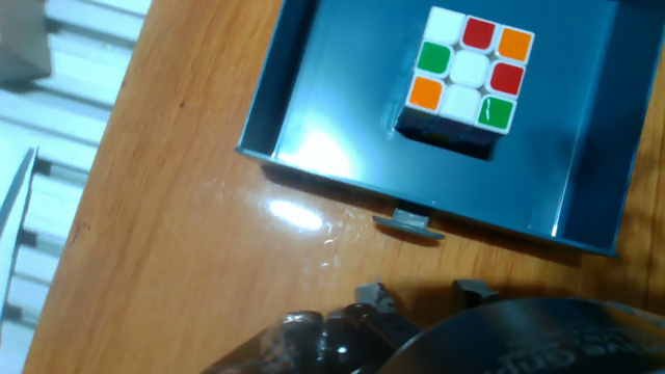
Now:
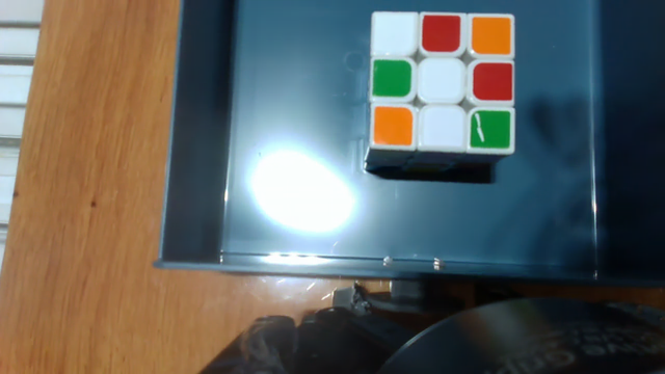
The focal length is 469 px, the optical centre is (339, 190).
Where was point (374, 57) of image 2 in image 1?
[425, 39]
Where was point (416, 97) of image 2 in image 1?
[448, 76]
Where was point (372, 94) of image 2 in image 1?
[416, 66]
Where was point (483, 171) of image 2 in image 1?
[484, 150]
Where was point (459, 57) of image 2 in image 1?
[487, 55]
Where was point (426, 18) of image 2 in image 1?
[470, 20]
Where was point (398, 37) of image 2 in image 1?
[446, 29]
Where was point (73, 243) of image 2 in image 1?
[160, 131]
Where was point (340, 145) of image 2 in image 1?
[380, 104]
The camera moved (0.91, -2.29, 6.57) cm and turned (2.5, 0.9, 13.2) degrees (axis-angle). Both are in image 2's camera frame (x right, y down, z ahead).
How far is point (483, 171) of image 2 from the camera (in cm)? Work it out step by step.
In image 1: (484, 150)
Lens distortion: small
With the camera's turn undone = (484, 150) rotated by (-2.5, -0.9, -13.2) degrees = (465, 140)
Disparity in y = 140 - 171 = -31 px
Pixels from centre = 140 - 190 = -50 px
Depth = (focal length * move down - pixels from centre * move ahead) / disparity = (469 * (-2.29) - (-50) * 6.57) / (-31) = (-1074.01 - (-328.5)) / (-31) = -745.51 / (-31) = 24.0 cm
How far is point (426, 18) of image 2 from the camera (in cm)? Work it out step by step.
In image 1: (470, 20)
Lens distortion: small
With the camera's turn undone = (470, 20) rotated by (-2.5, -0.9, -13.2) degrees = (421, 19)
Disparity in x = 421 - 426 = -5 px, too small to triangulate
Depth by eye ≈ 18.2 cm
